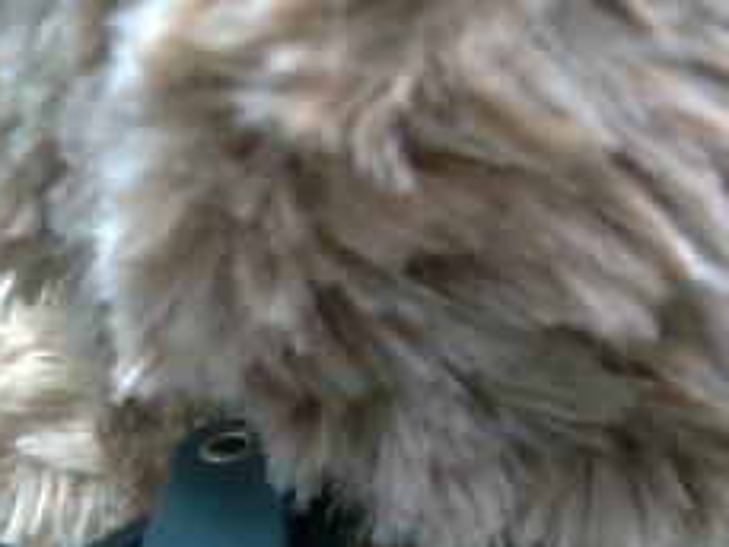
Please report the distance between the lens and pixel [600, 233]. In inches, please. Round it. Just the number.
2
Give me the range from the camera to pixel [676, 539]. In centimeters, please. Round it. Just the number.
6
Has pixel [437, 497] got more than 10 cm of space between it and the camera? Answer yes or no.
No.
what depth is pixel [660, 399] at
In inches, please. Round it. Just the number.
2
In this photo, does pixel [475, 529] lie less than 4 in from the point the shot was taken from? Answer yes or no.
Yes.
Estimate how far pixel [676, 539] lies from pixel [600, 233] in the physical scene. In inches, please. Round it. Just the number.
1
